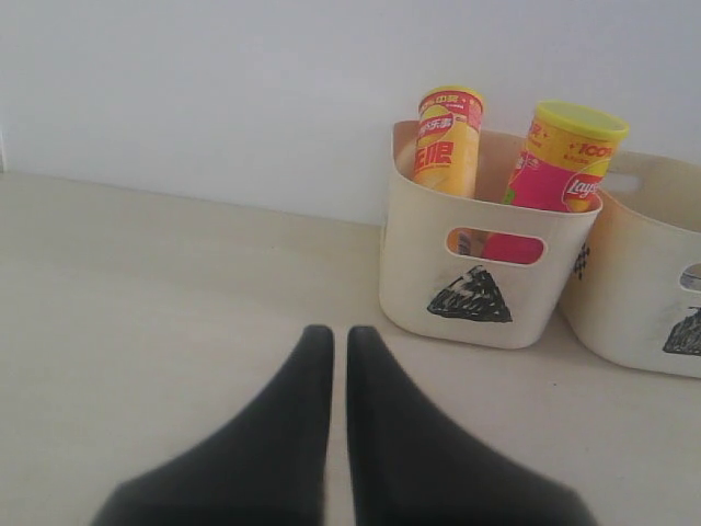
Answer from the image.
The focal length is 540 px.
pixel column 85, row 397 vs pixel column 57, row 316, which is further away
pixel column 57, row 316
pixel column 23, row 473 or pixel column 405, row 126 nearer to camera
pixel column 23, row 473
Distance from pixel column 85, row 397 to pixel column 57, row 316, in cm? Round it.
10
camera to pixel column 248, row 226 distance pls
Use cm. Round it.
62
